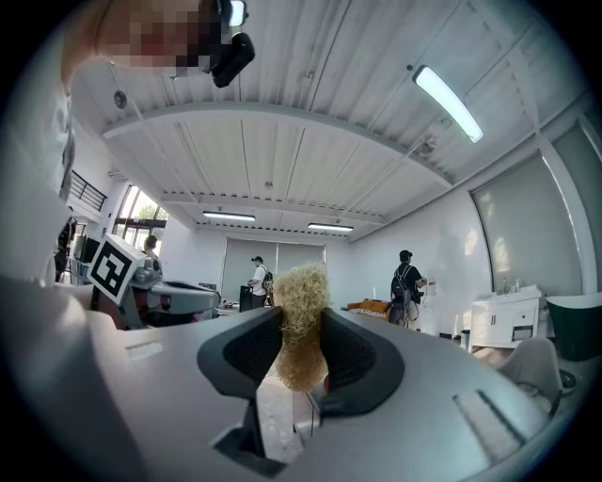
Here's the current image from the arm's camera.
The point at (390, 230) and the point at (263, 178): which one is nearer to the camera? Answer: point at (263, 178)
How far into the scene is the point at (241, 253), counting from the camera in metres? Answer: 4.22
How far into the scene is the point at (211, 227), counting from the camera in metres? Answer: 4.07
What's the z-distance of the point at (351, 245) from the camera in metres? Answer: 4.97
Depth estimate for the point at (369, 291), please. (Unit: metres) Answer: 3.80
If you stretched a string from the point at (263, 178) straight to the point at (211, 227), how long would it be in metres? Answer: 3.08
Taking 2m as the threshold, is the point at (356, 210) beyond it from the camera? Answer: yes
